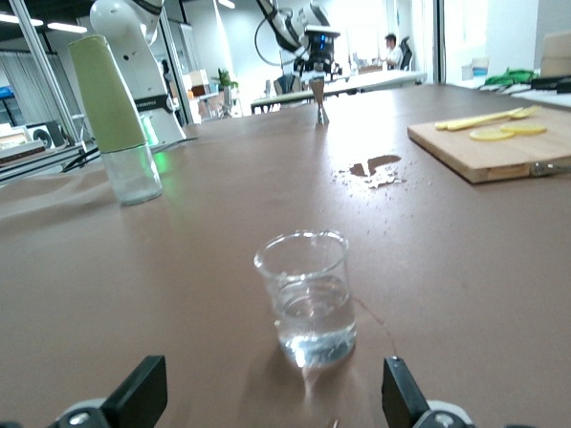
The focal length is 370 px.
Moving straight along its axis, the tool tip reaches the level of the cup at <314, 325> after 3 centimeters.
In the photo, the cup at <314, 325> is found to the right of the gripper.
